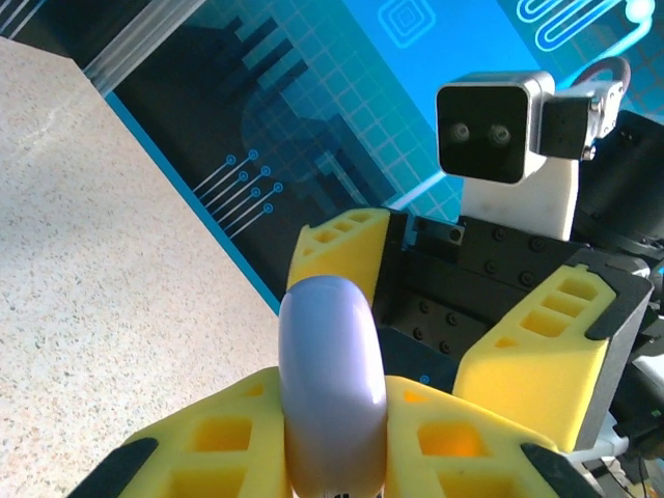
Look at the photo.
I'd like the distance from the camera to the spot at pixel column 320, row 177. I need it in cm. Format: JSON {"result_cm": 72.5}
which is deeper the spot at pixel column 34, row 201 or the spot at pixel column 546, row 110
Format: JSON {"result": "spot at pixel column 34, row 201"}
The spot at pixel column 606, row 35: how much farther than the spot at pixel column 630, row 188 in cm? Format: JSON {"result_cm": 42.7}
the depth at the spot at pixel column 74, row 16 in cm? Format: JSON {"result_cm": 58.1}
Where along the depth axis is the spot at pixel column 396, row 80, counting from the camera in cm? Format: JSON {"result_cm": 67.5}
